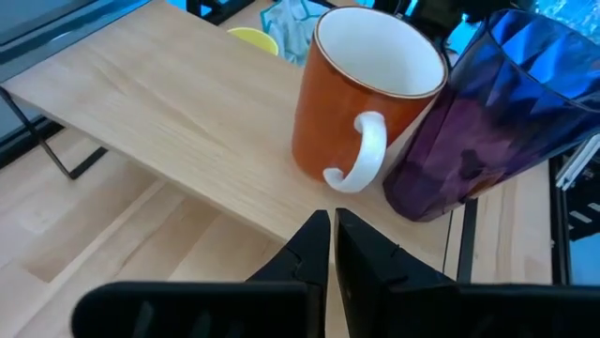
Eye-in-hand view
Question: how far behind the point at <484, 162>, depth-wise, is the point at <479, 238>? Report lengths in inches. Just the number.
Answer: 11.1

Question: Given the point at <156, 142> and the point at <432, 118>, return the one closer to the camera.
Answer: point at <432, 118>

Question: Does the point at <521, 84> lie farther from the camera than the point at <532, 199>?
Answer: no

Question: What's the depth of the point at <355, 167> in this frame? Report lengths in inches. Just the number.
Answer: 7.2

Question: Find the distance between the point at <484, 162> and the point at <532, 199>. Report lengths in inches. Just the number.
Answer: 18.6

